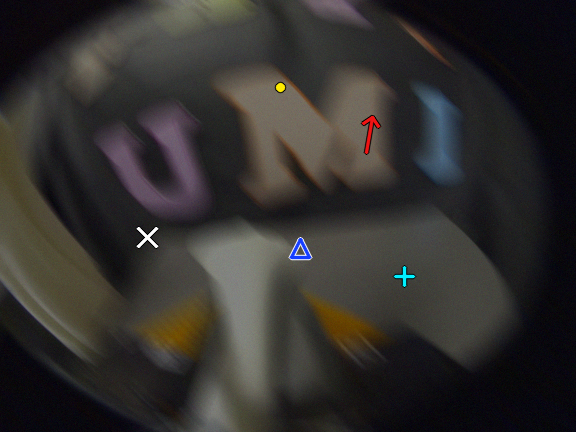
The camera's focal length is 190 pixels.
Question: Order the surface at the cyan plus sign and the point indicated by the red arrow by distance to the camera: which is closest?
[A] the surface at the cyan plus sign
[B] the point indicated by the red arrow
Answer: A

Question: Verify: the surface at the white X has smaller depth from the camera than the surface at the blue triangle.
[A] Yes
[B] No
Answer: B

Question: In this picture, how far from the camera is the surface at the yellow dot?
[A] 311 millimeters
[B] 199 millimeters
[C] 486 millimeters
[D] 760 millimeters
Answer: A

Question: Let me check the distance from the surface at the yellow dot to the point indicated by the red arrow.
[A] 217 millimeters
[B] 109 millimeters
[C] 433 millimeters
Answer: A

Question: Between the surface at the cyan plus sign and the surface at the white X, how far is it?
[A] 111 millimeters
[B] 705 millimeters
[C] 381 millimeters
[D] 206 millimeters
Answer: B

